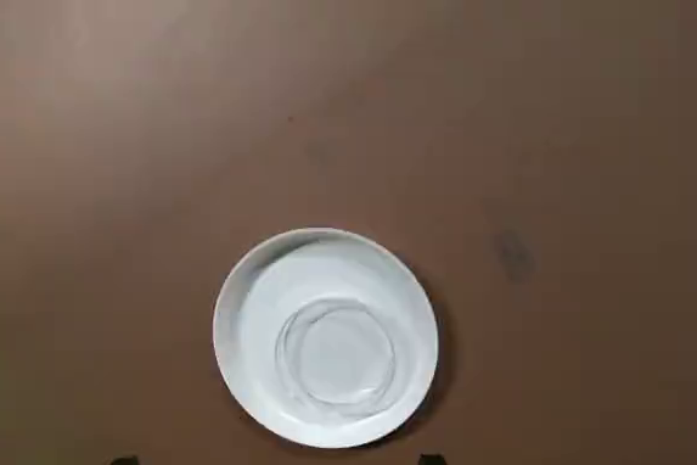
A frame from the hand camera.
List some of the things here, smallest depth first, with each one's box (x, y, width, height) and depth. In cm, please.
- white bowl: [213, 228, 225, 220], 39.5 cm
- clear plastic lid: [276, 298, 121, 121], 39.5 cm

